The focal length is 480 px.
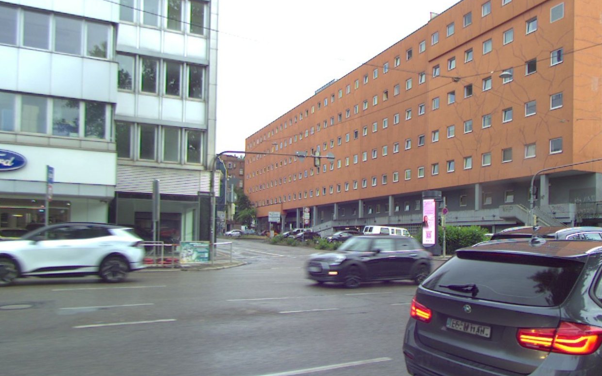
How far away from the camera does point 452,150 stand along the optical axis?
56.6 metres

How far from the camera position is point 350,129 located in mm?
79212

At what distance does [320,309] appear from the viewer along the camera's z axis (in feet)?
27.7

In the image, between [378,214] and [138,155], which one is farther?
[378,214]

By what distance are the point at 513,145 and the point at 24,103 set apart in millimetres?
43255

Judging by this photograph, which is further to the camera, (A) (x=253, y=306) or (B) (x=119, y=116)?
(B) (x=119, y=116)

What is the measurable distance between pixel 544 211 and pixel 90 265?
4172 centimetres

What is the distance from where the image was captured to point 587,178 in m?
44.3

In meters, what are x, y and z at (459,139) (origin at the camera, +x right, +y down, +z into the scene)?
(18.21, -5.29, 55.69)

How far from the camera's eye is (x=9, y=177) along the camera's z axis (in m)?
19.9

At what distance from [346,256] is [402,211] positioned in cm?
5217

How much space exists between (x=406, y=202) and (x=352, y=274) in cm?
5727

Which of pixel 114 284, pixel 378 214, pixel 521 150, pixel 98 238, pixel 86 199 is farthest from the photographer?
pixel 378 214

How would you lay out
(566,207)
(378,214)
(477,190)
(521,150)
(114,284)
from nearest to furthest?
1. (114,284)
2. (566,207)
3. (521,150)
4. (477,190)
5. (378,214)

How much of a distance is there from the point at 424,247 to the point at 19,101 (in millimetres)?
21673

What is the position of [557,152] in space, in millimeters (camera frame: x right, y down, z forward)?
(23219, -3042, 43885)

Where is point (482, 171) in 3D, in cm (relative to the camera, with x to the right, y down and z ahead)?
(1955, -171, 5216)

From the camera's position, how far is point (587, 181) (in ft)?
145

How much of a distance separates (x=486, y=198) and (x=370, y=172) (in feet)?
69.0

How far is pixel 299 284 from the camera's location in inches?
482

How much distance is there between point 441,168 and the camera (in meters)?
58.1

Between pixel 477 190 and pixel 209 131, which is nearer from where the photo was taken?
pixel 209 131

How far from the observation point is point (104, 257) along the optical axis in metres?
13.1
